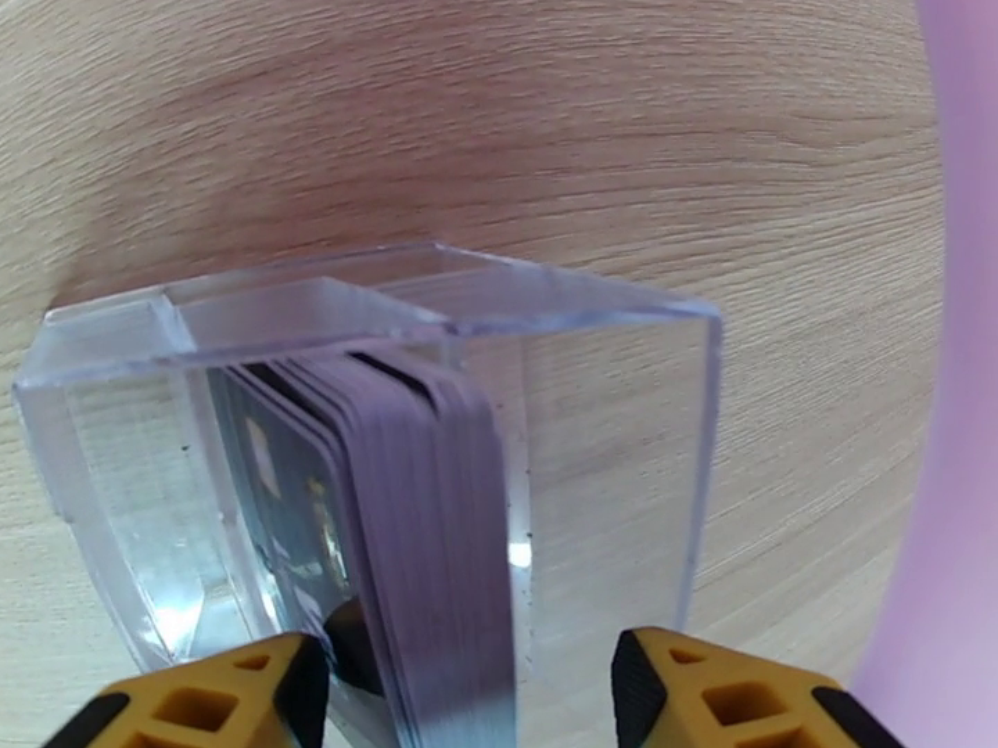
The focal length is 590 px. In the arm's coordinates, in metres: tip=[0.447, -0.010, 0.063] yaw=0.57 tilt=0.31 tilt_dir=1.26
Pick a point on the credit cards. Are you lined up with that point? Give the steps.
Credit cards: at (435, 533)
Where the gripper would land: (477, 661)
Gap right in the picture ~ -0.008 m
Gap up in the picture ~ 0.035 m
Picture right, in the arm's axes = (cos(yaw), sin(yaw)) = (cos(0.57), sin(0.57)) = (0.842, 0.540)
Picture up, in the arm's axes = (-sin(yaw), cos(yaw)) = (-0.540, 0.842)
Move = gap right * picture right + gap up * picture up = -0.008 * (0.842, 0.540) + 0.035 * (-0.540, 0.842) = (-0.026, 0.025) m
Goal = tip + move = (0.447, -0.010) + (-0.026, 0.025) = (0.421, 0.015) m
Length of the move = sqrt((-0.026)**2 + 0.025**2) = 0.036 m
Lined up (within 0.02 m)? 0.036 >= 0.02, so no
